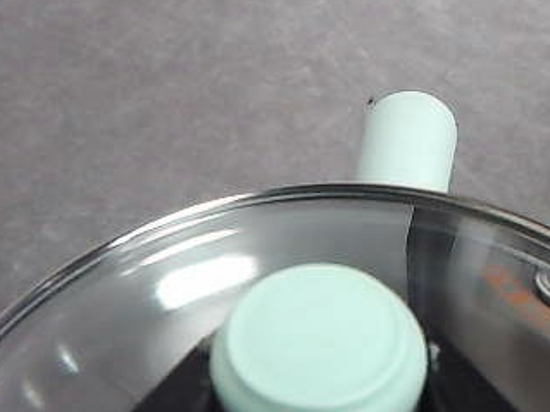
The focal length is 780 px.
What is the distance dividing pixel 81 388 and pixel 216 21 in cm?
38.6

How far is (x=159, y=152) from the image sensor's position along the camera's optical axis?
1.409 ft

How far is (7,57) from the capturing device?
499mm

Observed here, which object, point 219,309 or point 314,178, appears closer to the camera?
point 219,309

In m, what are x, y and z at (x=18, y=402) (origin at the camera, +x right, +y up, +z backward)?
(-0.053, -0.040, -0.168)

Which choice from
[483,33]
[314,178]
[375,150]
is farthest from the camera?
[483,33]

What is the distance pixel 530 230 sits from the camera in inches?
6.97

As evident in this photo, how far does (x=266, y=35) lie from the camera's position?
1.673 ft

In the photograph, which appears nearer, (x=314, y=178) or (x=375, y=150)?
(x=375, y=150)

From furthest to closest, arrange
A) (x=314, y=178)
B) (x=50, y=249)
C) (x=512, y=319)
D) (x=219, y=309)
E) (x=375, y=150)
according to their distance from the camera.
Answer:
1. (x=314, y=178)
2. (x=50, y=249)
3. (x=375, y=150)
4. (x=219, y=309)
5. (x=512, y=319)

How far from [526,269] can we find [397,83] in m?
0.31

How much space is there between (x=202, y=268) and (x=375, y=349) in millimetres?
89

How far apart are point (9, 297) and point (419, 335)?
0.28 meters

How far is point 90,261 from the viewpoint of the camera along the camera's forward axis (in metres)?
0.18

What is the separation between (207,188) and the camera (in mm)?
408

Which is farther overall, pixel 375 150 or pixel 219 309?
pixel 375 150

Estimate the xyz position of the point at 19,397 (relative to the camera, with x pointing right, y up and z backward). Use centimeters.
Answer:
(-5.3, -4.0, -16.8)

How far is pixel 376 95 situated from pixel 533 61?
0.11 metres

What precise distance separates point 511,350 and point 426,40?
361mm

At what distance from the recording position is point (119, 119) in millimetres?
451

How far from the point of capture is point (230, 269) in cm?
19.1

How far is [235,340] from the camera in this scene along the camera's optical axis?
108mm

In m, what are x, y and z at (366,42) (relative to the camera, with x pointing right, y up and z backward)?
(0.059, 0.106, -0.499)
